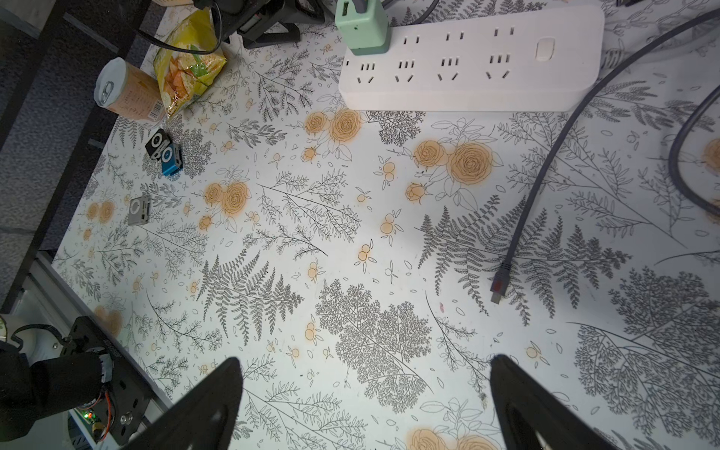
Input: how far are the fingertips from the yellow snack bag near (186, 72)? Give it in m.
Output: 0.450
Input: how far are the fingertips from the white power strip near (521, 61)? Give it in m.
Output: 0.256
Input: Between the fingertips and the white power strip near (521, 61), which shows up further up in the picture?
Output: the white power strip near (521, 61)
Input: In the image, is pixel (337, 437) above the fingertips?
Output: no
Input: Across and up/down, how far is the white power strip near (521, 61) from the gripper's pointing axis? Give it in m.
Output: right: 0.133 and up: 0.110
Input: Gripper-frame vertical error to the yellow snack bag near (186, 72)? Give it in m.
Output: up: 0.112
